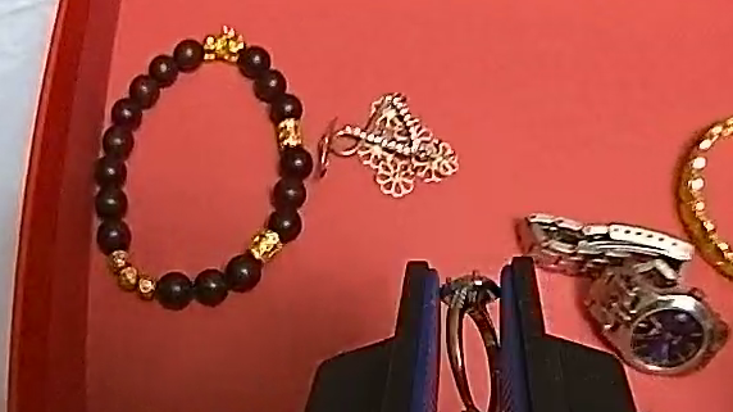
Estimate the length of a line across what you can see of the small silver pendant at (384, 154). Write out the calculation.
Physical size ≈ 2.3 cm
Edges: (364, 118), (407, 195)
Apparent size = √((407 - 364)² + (195 - 118)²) = 88 px
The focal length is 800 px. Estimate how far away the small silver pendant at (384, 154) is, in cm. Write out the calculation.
Depth = focal length × physical size / apparent size = 800 × 2.3 / 88 = 20.9 cm
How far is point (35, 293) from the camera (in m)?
0.12
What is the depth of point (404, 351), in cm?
9.7
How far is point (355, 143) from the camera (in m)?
0.20
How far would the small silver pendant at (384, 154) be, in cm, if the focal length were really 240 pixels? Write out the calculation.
Depth = focal length × physical size / apparent size = 240 × 2.3 / 88 = 6.3 cm
